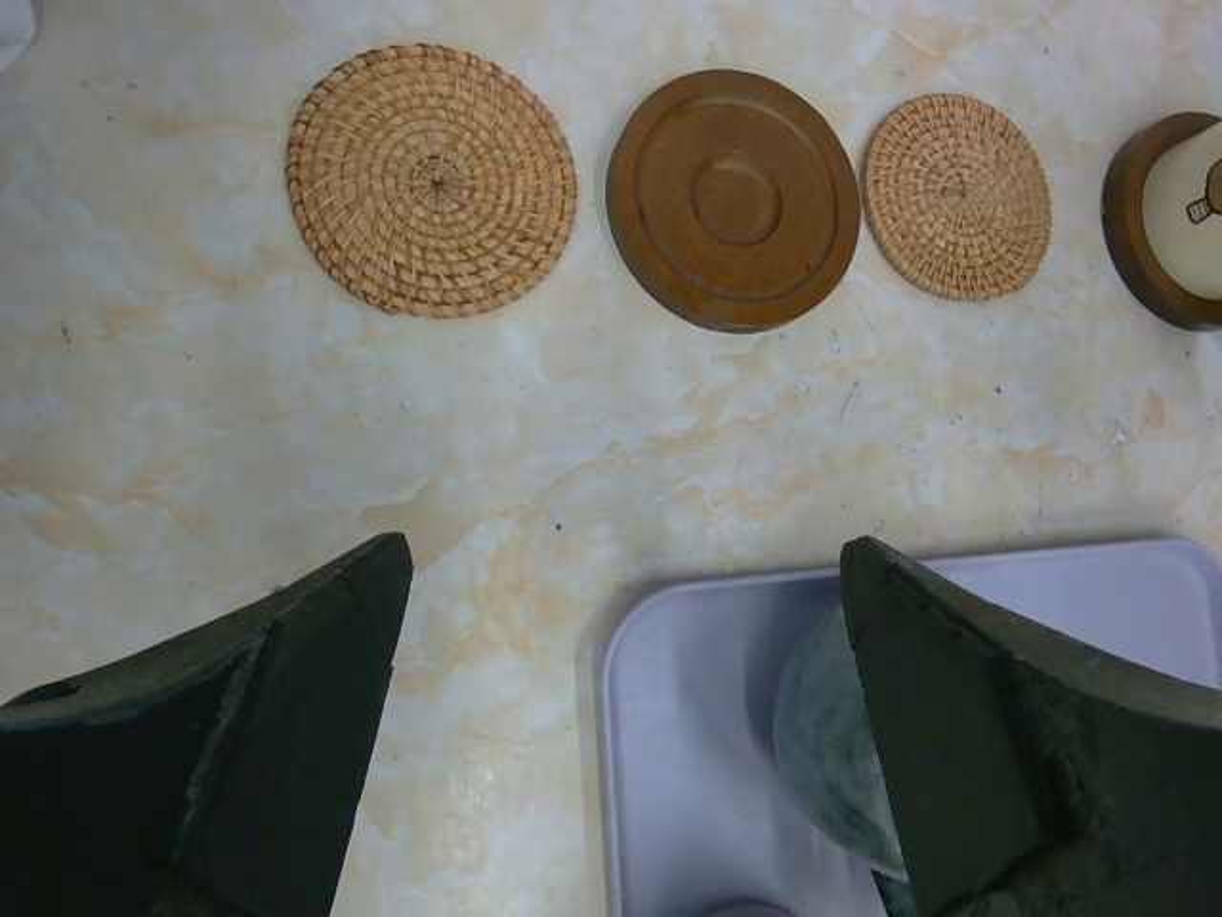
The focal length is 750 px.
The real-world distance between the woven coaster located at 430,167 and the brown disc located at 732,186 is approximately 121 millimeters.
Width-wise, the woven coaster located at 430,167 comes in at 106 millimeters.
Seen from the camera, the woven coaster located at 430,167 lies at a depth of 279 millimeters.
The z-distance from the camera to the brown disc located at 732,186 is 307 millimeters.
